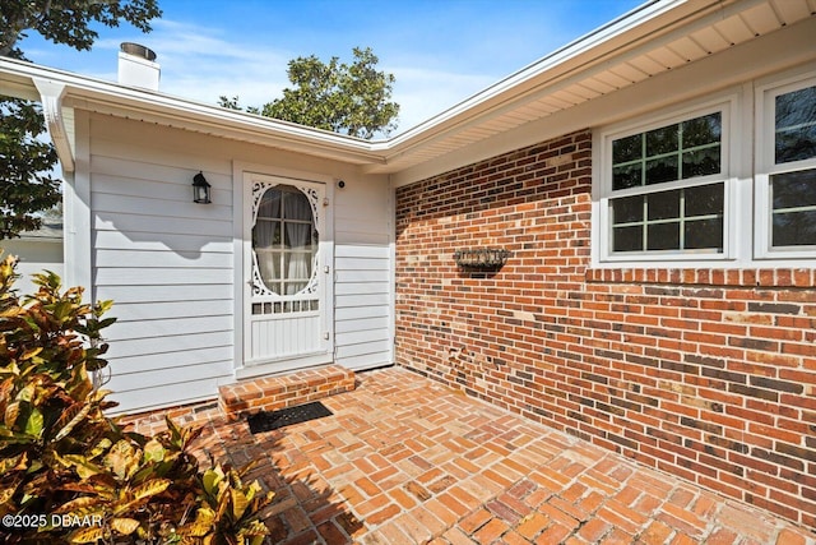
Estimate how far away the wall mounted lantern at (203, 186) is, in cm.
367.8
